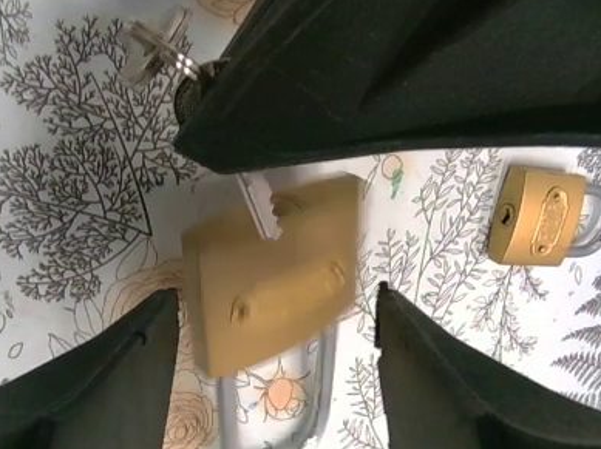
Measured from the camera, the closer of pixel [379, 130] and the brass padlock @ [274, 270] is pixel [379, 130].
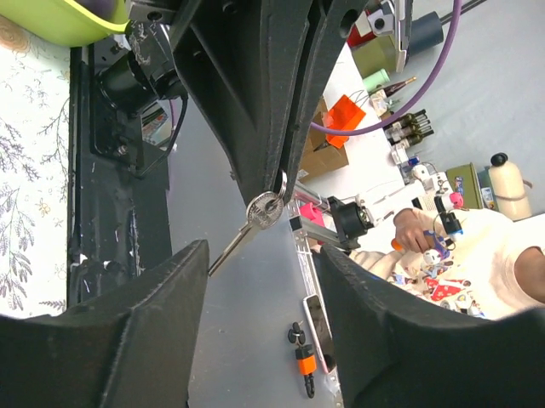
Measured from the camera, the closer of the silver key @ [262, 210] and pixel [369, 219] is the silver key @ [262, 210].
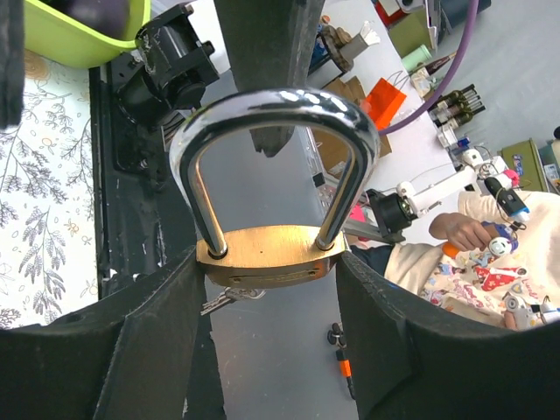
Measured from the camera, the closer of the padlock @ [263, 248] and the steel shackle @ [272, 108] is the steel shackle.
